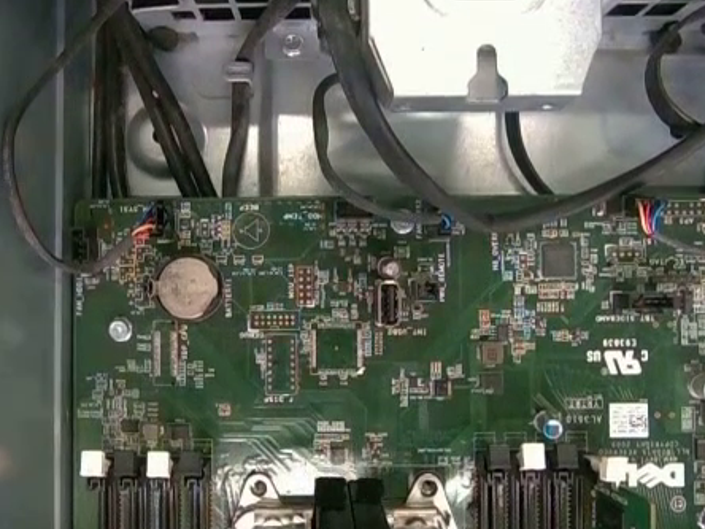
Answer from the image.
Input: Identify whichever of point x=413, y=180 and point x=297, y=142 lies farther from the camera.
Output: Point x=297, y=142, by depth.
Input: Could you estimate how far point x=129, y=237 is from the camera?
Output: 18.9cm from the camera.
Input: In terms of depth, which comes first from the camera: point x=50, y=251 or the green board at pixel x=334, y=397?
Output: The nearer one is point x=50, y=251.
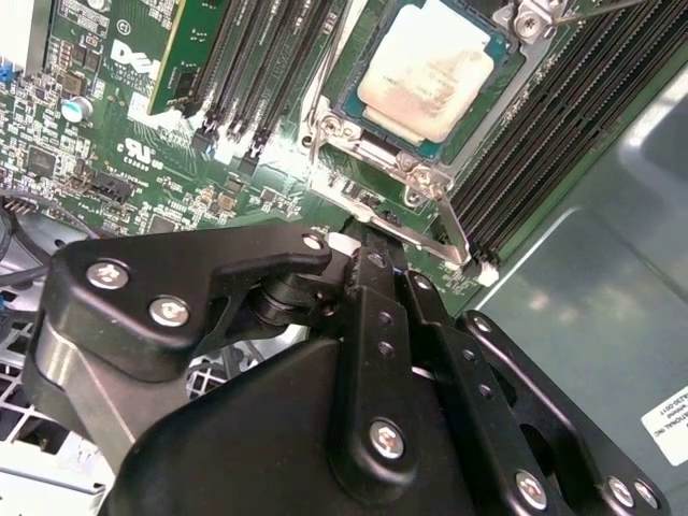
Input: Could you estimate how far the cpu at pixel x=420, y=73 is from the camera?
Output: 16.4cm from the camera.
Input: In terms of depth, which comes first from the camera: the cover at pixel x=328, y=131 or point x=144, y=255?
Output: The nearer one is point x=144, y=255.
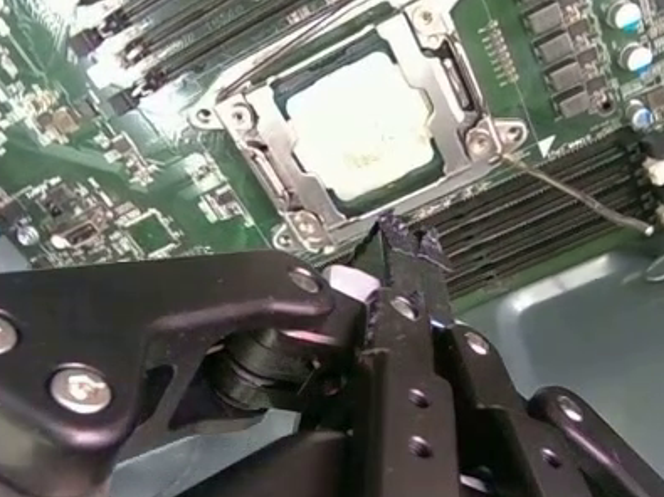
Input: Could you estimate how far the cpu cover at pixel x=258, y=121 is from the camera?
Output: 23.2cm from the camera.
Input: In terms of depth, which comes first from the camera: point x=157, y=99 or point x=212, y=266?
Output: The nearer one is point x=212, y=266.
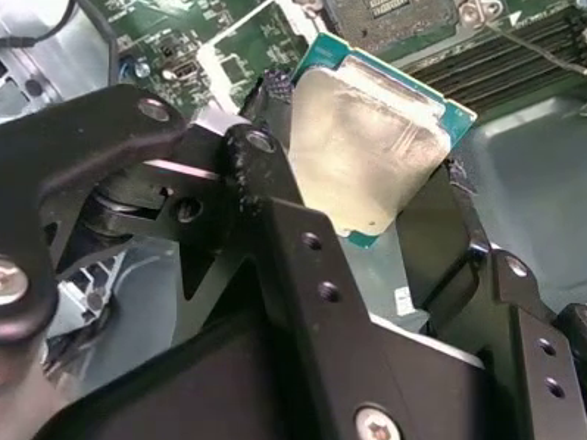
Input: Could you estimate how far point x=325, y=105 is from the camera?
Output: 13.8cm from the camera.
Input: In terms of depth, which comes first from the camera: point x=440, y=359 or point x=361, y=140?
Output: The nearer one is point x=440, y=359.
